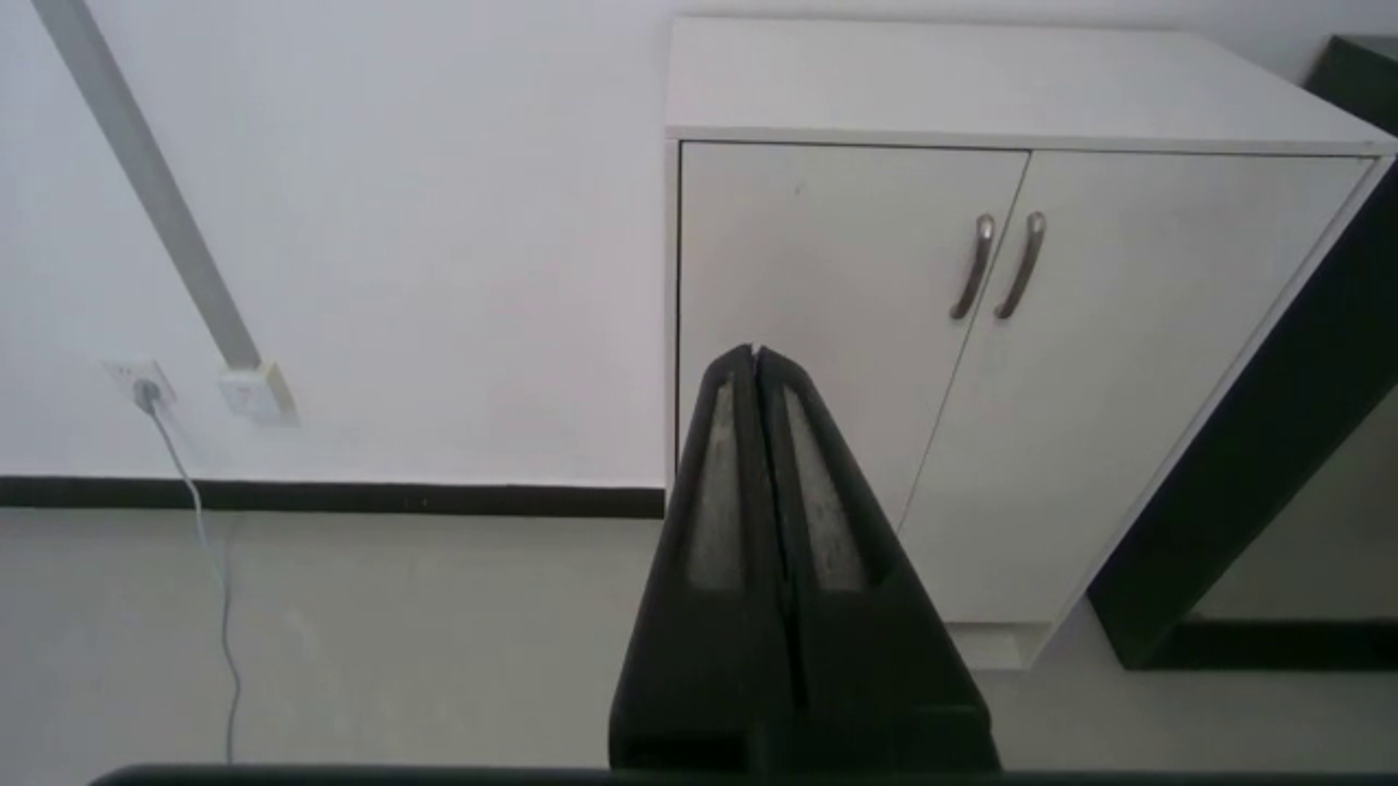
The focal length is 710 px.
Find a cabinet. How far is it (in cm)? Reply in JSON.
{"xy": [850, 284], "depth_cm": 55.0}
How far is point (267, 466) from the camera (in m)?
1.093
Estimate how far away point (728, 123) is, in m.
0.461
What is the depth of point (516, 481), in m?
1.120
